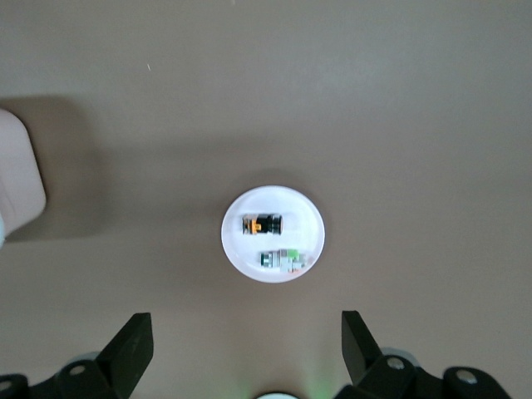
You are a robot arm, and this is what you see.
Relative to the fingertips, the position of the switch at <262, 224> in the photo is higher.
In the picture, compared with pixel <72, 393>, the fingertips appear higher.
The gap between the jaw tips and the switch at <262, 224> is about 15.3 in.
